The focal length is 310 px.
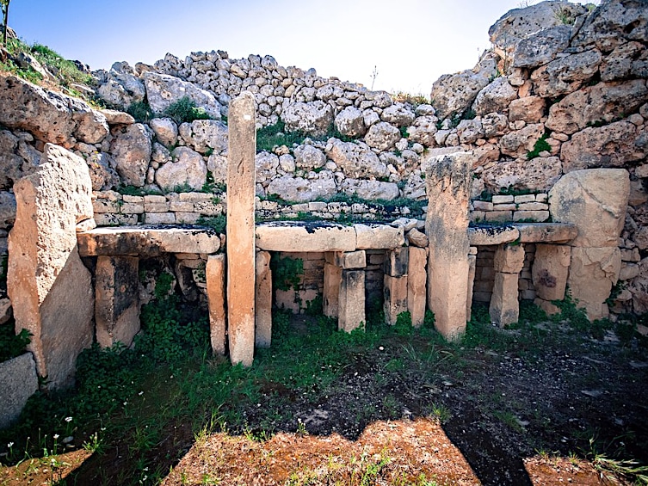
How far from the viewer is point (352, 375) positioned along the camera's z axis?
472 cm

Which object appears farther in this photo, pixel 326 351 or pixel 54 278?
pixel 326 351

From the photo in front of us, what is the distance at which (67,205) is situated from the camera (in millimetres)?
4205

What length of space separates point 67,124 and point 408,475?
24.3ft

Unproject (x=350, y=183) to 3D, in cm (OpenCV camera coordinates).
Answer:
(69, -155, 802)

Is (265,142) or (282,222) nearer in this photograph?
(282,222)

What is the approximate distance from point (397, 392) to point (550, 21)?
10.5 metres

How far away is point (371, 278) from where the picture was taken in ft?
22.6

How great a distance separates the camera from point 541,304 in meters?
6.81

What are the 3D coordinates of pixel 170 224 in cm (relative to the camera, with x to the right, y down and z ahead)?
(-279, -33, 566)

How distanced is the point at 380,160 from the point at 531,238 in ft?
13.3

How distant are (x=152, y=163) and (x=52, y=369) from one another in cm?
440

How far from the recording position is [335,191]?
7.84 meters

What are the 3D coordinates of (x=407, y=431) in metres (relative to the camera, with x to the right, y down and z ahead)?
(1.00, 2.25, 3.68)

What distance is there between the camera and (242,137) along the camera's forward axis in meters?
4.48

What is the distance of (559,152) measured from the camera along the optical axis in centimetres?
704

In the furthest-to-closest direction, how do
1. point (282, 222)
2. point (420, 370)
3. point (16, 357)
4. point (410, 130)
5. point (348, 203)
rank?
point (410, 130)
point (348, 203)
point (282, 222)
point (420, 370)
point (16, 357)

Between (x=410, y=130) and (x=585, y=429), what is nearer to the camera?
(x=585, y=429)

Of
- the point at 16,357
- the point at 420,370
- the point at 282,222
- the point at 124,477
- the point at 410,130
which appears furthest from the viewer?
the point at 410,130

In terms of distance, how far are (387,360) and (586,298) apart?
4667mm

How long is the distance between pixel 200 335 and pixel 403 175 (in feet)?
20.6

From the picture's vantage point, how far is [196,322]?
5516 mm

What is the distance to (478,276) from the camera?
7169 mm
